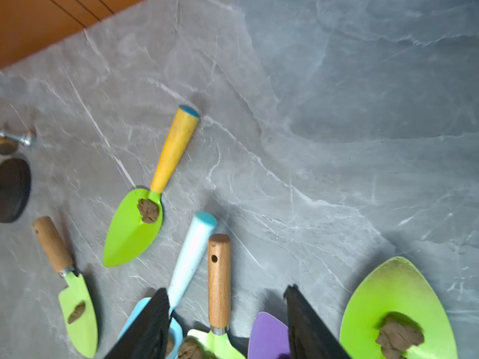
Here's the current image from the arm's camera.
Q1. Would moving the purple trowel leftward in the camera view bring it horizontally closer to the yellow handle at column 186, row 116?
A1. Yes

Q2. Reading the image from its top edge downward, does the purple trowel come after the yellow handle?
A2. Yes

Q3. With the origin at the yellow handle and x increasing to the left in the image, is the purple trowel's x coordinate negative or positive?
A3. Negative

